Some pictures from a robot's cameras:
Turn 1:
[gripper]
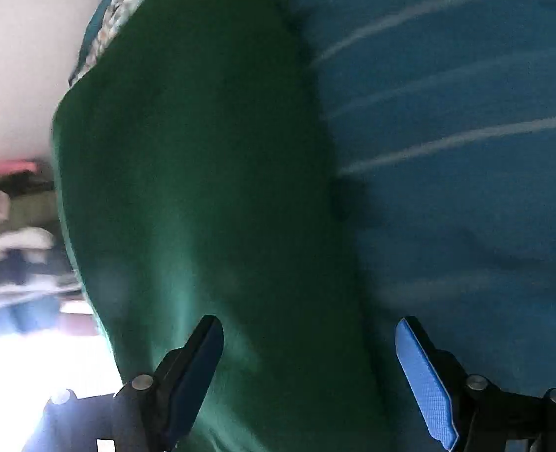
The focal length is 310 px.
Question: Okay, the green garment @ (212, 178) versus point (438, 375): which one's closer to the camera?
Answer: point (438, 375)

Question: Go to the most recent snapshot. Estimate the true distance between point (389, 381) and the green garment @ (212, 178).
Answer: 12.3 centimetres

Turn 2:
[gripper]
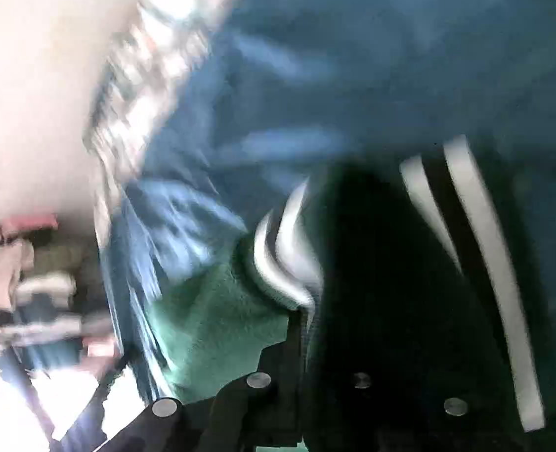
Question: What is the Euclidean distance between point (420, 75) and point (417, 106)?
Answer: 2.1 centimetres

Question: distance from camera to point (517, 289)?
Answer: 11.9 centimetres

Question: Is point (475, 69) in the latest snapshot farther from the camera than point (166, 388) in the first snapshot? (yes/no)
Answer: yes

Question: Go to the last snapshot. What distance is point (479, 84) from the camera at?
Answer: 12.9 centimetres

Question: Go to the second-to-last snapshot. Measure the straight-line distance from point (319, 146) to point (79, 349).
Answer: 199.0 centimetres

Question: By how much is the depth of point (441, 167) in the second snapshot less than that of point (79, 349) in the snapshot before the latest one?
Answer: 132.6 centimetres

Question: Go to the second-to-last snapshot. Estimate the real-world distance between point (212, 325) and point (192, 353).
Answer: 1.6 centimetres

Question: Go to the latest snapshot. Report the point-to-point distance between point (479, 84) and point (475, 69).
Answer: 1.0 centimetres

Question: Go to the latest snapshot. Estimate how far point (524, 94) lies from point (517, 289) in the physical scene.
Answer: 10.6 centimetres

